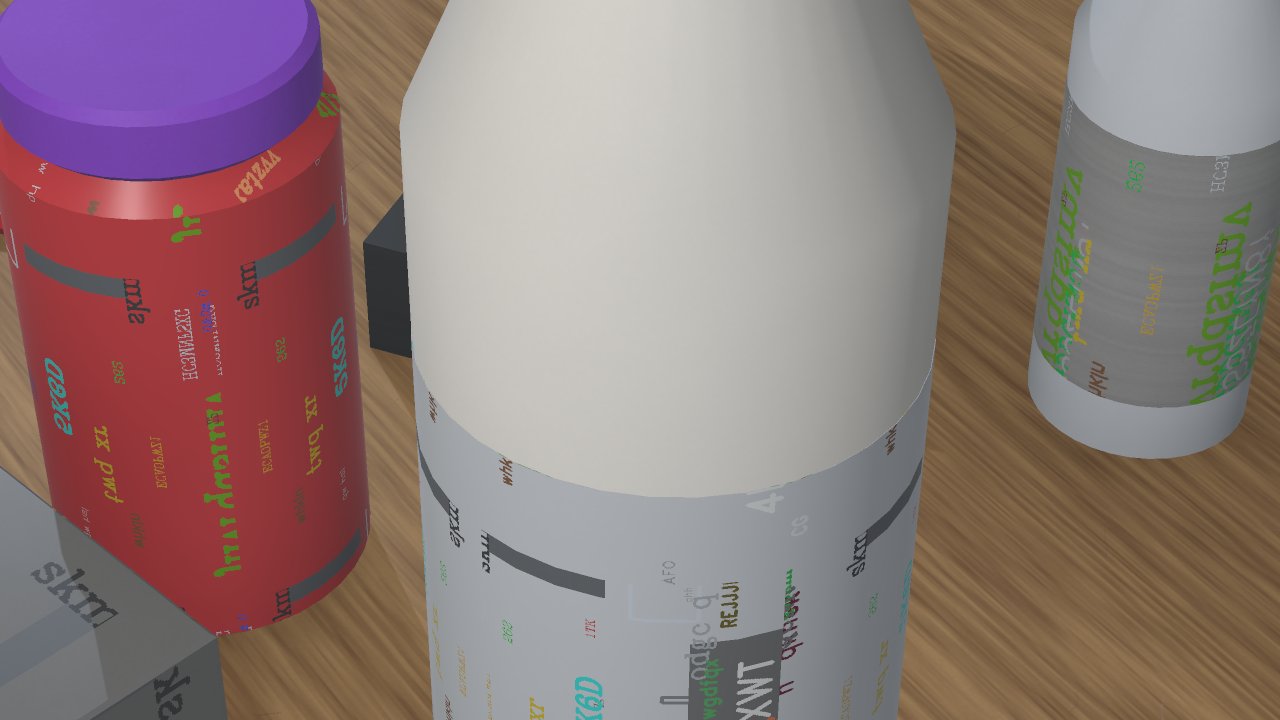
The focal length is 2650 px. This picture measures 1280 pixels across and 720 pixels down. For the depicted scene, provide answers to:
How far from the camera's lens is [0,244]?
25.51 inches

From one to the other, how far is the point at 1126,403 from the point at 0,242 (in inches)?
10.82

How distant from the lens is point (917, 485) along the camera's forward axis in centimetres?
39.0

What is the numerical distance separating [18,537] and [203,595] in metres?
0.070

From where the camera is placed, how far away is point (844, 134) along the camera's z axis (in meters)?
0.335

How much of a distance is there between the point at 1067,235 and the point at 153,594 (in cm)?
22.1

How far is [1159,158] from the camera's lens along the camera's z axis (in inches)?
21.28

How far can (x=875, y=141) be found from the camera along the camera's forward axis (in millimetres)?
338

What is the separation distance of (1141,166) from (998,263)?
105mm

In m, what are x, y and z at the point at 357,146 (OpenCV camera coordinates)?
(-0.073, -0.055, 0.682)

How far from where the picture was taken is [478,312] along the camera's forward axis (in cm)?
34.9

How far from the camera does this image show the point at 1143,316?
1.856 feet

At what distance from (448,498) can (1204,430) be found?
0.259m

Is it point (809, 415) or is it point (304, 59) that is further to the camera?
point (304, 59)

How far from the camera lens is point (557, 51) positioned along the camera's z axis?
329mm

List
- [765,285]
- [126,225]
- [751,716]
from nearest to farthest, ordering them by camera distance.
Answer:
1. [765,285]
2. [751,716]
3. [126,225]

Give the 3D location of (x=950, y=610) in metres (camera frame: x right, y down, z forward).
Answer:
(0.065, 0.052, 0.552)

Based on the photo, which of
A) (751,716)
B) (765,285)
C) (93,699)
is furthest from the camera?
(93,699)

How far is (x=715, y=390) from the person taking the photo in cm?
34.4

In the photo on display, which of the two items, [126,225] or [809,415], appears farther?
[126,225]

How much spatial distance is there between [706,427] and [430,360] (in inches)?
1.72

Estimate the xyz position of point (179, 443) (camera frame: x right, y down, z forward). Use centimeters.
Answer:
(-8.8, 1.6, 50.3)
